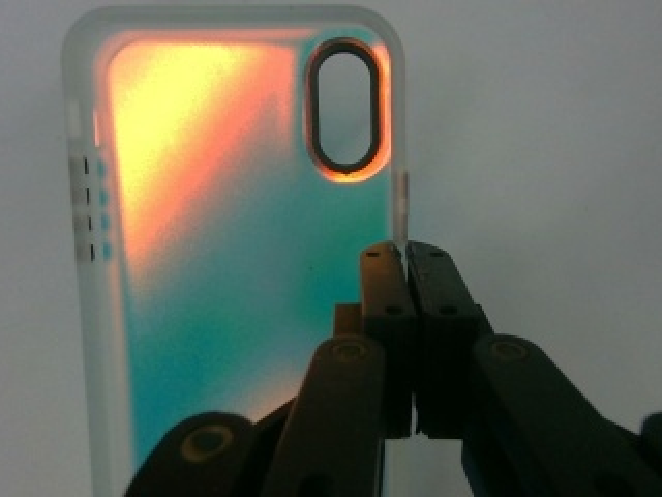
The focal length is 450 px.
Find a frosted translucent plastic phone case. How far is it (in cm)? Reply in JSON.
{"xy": [228, 222], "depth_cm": 12.3}
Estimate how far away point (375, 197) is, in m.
0.128
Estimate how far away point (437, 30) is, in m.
0.149
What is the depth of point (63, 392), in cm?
13.6
